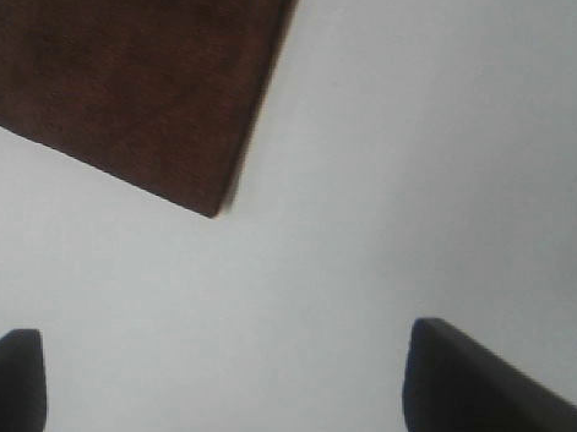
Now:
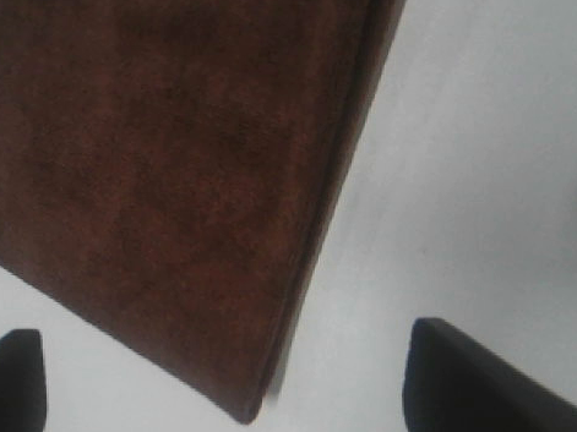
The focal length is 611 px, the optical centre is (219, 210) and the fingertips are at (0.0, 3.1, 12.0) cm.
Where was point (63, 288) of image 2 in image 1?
[61, 133]
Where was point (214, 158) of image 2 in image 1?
[193, 24]
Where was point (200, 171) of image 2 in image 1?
[181, 35]
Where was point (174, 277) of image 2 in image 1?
[157, 116]
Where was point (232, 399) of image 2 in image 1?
[202, 198]
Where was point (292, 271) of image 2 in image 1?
[249, 100]
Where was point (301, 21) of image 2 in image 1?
out of view
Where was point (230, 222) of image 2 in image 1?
[203, 71]
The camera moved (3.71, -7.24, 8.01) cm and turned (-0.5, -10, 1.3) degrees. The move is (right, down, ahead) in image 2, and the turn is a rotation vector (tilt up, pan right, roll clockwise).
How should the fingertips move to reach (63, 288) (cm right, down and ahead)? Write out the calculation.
In image 1: (61, 133)
Lens distortion: small
Corrected for the turn = (61, 133) rotated by (0.5, 10, -1.3) degrees = (169, 132)
Shift in y = 132 - 288 = -156 px
Pixels from centre = 132 - 210 = -78 px
Depth = (focal length · move down - pixels from centre · move ahead) / shift = (611 · (-7.24) - (-78) · 8.01) / (-156) = (-4423.64 - (-624.78)) / (-156) = -3798.86 / (-156) = 24.4 cm
Right of the camera = (x - centre x) · depth / focal length = (63 - 219) · 24.4 / 611 = -6.2 cm
Down from the camera = (y - centre y) · depth / focal length = (288 - 210) · 24.4 / 611 = 3.1 cm
From the fingertips = (right, down, depth) - fingertips = (-6.2, 3.1, 24.4) - (0.0, 3.1, 12.0) = (-6.2, 0.0, 12.4) cm
Between the fingers? no
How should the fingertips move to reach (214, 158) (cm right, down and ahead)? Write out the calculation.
In image 1: (193, 24)
Lens distortion: small
Corrected for the turn = (193, 24) rotated by (0.5, 10, -1.3) degrees = (296, 16)
Shift in y = 16 - 158 = -142 px
Pixels from centre = 16 - 210 = -194 px
Depth = (focal length · move down - pixels from centre · move ahead) / shift = (611 · (-7.24) - (-194) · 8.01) / (-142) = (-4423.64 - (-1553.94)) / (-142) = -2869.7 / (-142) = 20.2 cm
Right of the camera = (x - centre x) · depth / focal length = (214 - 219) · 20.2 / 611 = -0.2 cm
Down from the camera = (y - centre y) · depth / focal length = (158 - 210) · 20.2 / 611 = -1.7 cm
From the fingertips = (right, down, depth) - fingertips = (-0.2, -1.7, 20.2) - (0.0, 3.1, 12.0) = (-0.2, -4.8, 8.2) cm
Between the fingers? no
